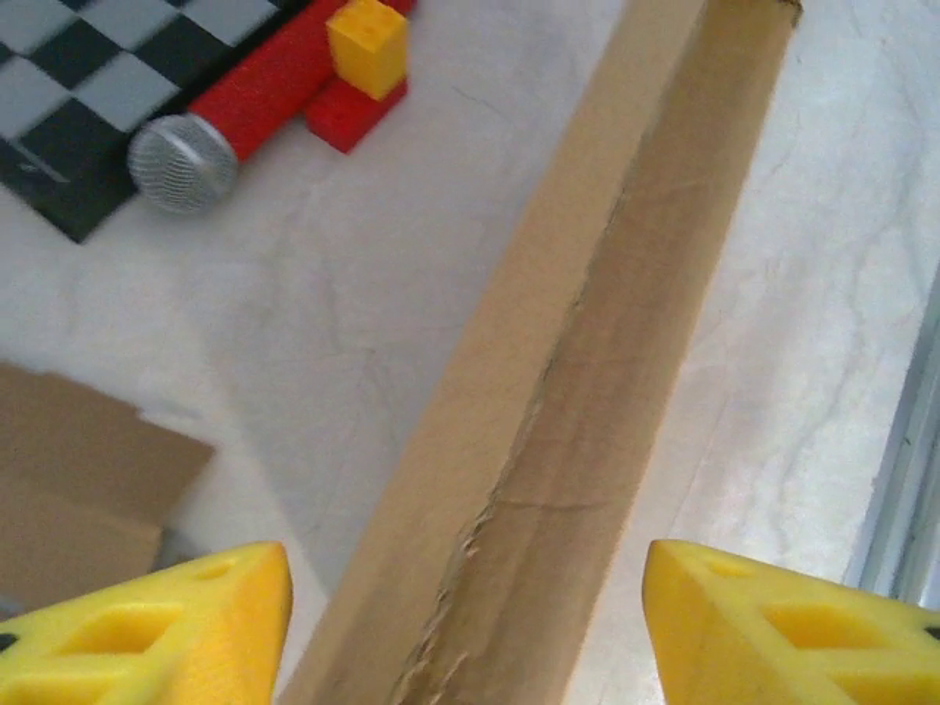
- Which half of the frame is the better place to drop a tool that must not touch the part of the box located at <93, 476>, right or left?
- right
- Sorting detections by x ascending, would the checkerboard located at <90, 66> come before or after an object sitting exactly at the image centre?
- before
